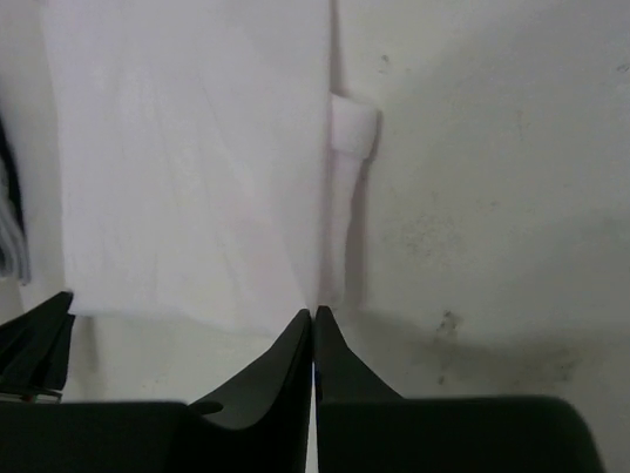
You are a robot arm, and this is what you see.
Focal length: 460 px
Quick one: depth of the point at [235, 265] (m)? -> 0.208 metres
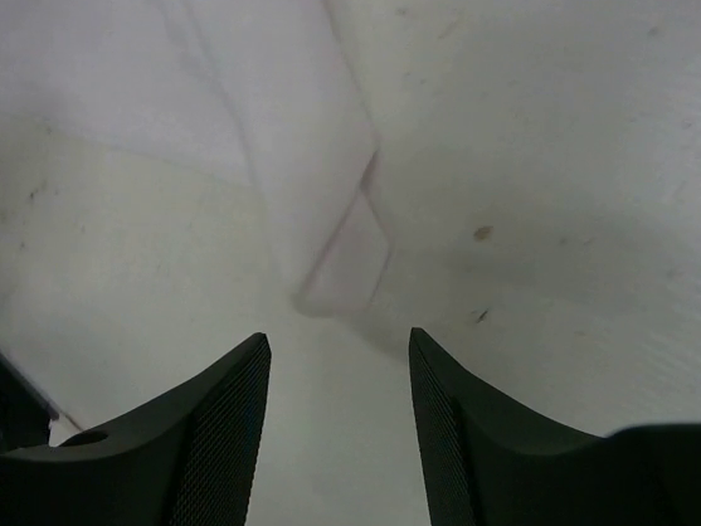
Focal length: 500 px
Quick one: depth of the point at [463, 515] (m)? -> 0.077 metres
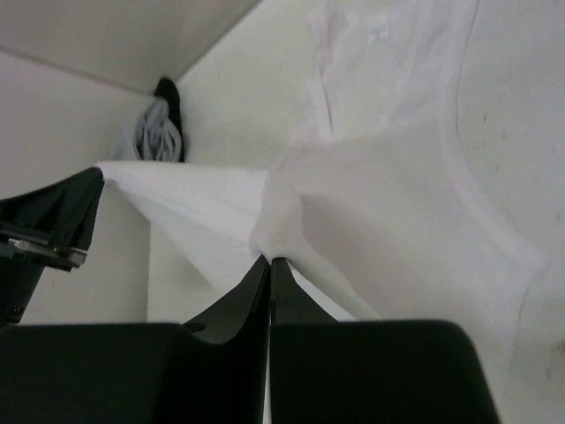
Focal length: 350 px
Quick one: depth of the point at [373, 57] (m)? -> 0.334 metres
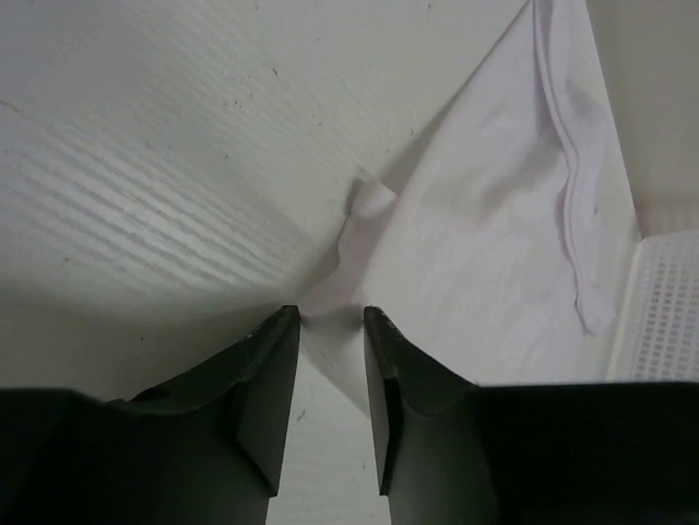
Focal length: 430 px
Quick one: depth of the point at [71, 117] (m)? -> 0.100 metres
